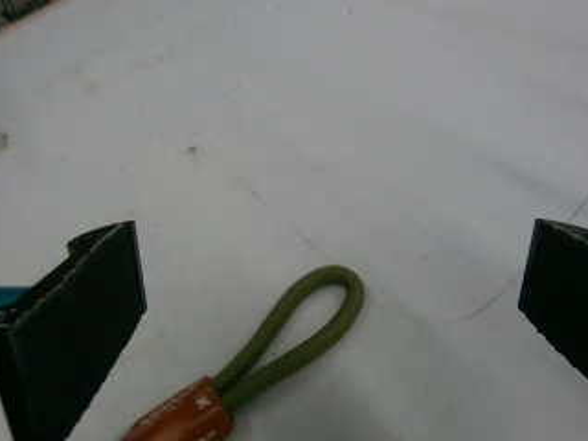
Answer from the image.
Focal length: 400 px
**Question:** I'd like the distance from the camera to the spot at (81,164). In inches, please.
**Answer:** about 9.3 in

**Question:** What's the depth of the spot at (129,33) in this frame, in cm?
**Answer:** about 32.6 cm

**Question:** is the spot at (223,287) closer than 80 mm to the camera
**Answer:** no

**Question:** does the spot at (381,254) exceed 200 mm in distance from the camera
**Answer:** no

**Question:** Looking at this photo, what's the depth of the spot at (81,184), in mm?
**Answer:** about 225 mm

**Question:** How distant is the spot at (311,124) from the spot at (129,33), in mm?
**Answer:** about 208 mm

